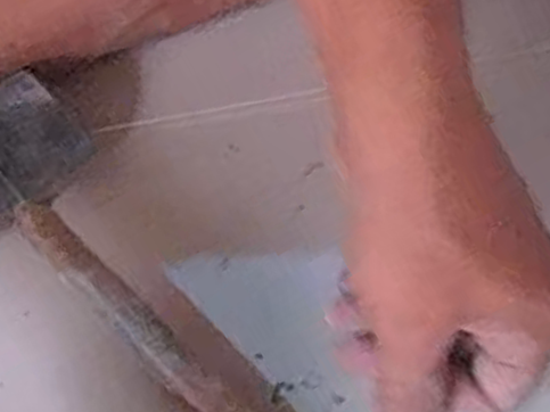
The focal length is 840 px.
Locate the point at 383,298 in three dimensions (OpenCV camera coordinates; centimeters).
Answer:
(3.7, 3.1, 28.3)

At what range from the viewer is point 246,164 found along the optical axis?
16.80 inches

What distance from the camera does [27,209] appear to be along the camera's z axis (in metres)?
0.388

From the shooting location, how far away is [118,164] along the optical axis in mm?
420

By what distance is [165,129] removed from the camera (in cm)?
42.7

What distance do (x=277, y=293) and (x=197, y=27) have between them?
0.141 m

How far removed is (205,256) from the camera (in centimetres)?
41.7

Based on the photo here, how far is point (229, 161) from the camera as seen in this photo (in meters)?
0.428

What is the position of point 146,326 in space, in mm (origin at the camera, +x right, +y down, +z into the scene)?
(-58, 55, 382)

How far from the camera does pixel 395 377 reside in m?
0.297

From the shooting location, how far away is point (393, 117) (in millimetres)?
265

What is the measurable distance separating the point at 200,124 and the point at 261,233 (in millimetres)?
63

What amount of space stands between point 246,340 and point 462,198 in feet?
0.558

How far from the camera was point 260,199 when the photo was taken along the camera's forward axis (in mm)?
425

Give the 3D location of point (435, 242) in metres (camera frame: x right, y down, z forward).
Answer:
(0.051, 0.012, 0.266)
